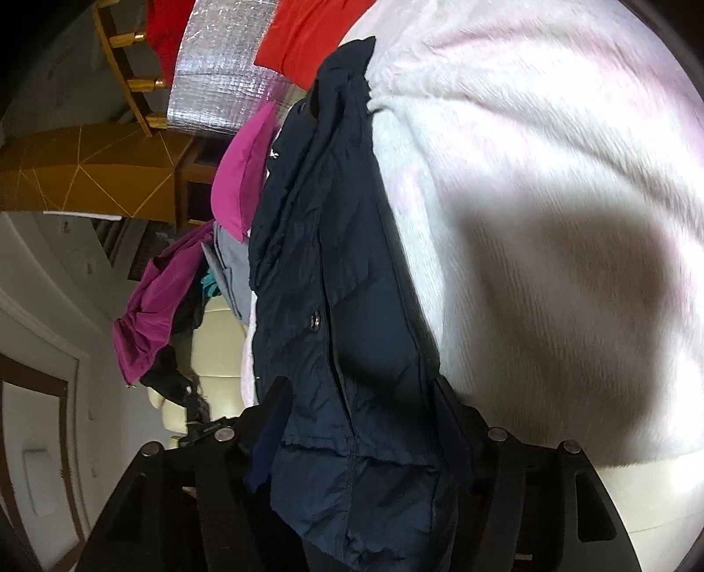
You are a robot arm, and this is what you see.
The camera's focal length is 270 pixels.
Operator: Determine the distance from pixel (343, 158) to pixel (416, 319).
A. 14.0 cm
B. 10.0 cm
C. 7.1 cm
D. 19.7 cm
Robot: A
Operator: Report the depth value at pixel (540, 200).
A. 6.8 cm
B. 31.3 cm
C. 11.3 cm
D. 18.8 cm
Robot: A
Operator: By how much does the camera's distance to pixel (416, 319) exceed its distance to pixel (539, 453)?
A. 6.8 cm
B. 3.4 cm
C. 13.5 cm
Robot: A
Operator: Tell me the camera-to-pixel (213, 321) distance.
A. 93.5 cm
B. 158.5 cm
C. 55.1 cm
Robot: A
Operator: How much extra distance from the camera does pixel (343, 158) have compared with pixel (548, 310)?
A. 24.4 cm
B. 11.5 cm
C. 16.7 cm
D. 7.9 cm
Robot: B
